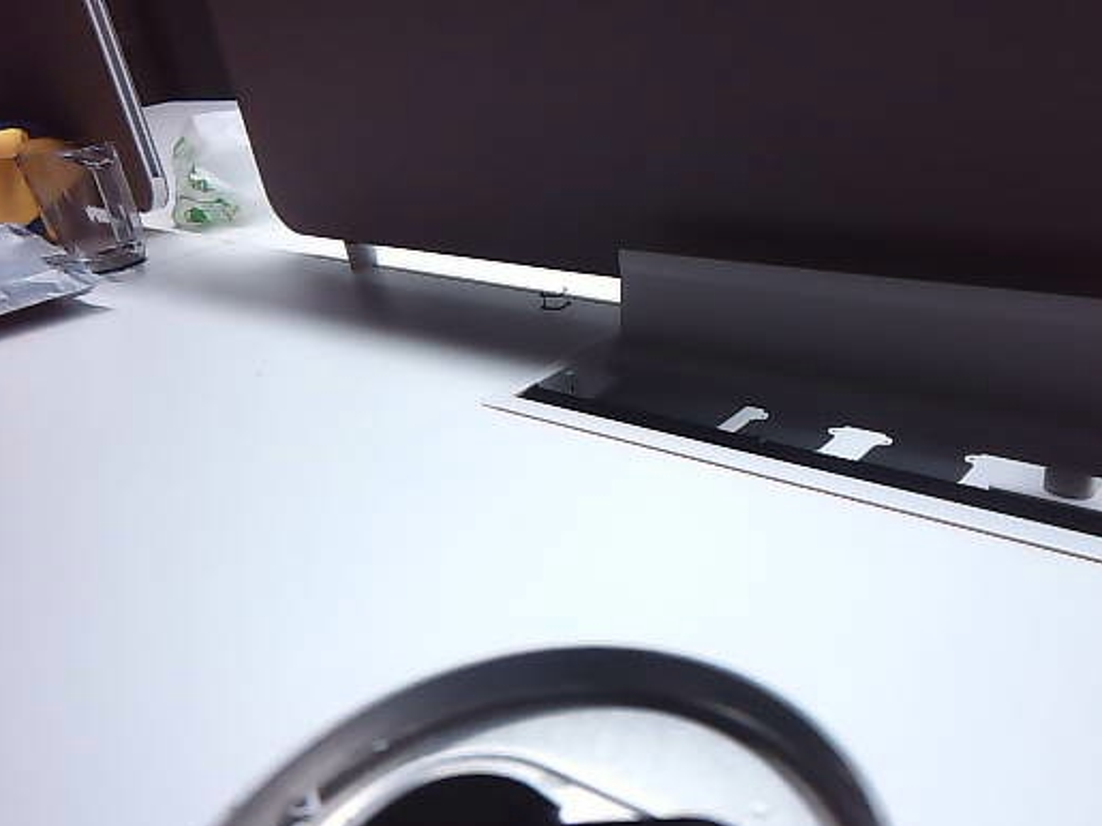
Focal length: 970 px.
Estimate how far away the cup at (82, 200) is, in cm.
80.3
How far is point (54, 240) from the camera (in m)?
0.853
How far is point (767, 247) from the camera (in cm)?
51.3
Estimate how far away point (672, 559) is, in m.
0.367
